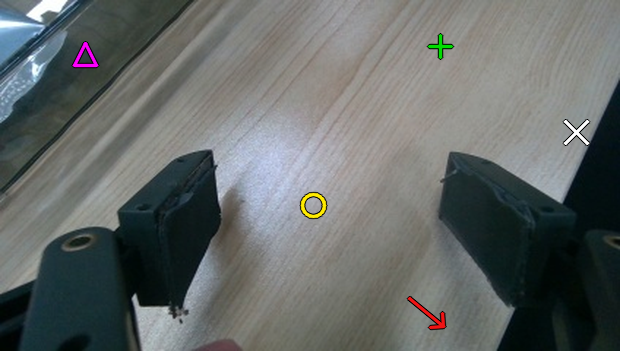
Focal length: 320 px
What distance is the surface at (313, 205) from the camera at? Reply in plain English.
The depth is 11.3 cm.

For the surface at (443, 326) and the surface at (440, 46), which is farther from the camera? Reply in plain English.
Farther: the surface at (440, 46)

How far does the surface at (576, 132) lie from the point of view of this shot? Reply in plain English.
Roughly 12.3 cm.

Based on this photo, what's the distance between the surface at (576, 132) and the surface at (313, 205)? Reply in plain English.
That's roughly 10.7 cm.

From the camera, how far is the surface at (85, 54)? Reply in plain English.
Maybe 10.8 cm.

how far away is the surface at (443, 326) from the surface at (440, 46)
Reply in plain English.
Around 10.9 cm, point to point.

